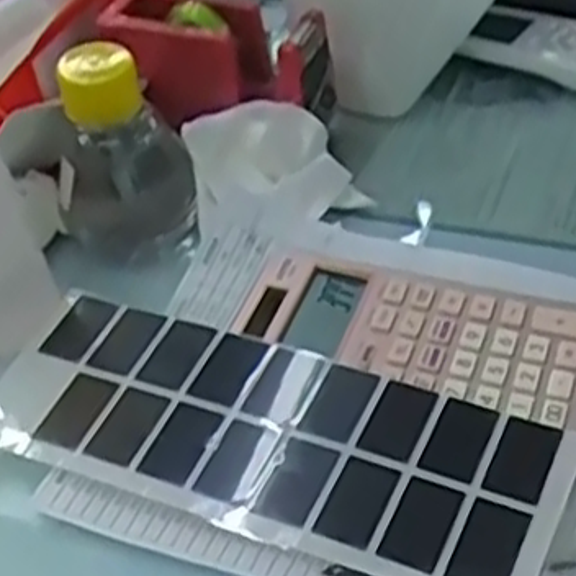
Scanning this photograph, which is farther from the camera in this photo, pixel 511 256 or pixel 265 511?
pixel 511 256

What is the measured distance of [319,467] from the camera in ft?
1.43

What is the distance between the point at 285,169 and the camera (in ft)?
1.89

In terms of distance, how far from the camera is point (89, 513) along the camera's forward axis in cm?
44.9

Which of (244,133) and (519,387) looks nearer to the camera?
(519,387)

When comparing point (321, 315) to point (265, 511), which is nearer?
point (265, 511)

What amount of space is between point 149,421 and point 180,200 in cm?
16.9

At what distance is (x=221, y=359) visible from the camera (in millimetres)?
484

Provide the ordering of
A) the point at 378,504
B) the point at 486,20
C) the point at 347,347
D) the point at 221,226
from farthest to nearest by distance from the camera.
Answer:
the point at 486,20 → the point at 221,226 → the point at 347,347 → the point at 378,504

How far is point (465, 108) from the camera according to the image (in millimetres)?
661

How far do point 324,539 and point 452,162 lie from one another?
285mm

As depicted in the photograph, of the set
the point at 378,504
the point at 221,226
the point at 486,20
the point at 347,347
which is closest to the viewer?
the point at 378,504

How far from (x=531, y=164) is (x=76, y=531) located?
347 millimetres

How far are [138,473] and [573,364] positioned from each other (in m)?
0.20

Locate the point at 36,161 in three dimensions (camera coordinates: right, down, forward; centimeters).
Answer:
(-13.6, -6.8, 56.8)

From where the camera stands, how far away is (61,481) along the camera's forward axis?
1.499 ft

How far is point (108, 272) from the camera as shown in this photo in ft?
1.91

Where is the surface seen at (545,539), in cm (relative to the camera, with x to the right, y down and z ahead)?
(10.4, 10.2, 40.0)

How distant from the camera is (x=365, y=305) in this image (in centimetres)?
50.7

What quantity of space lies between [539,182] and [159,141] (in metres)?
0.22

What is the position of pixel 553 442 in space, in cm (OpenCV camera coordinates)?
(11.4, 6.6, 42.8)

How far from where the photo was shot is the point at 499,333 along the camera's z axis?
0.48m

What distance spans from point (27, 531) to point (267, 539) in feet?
0.37
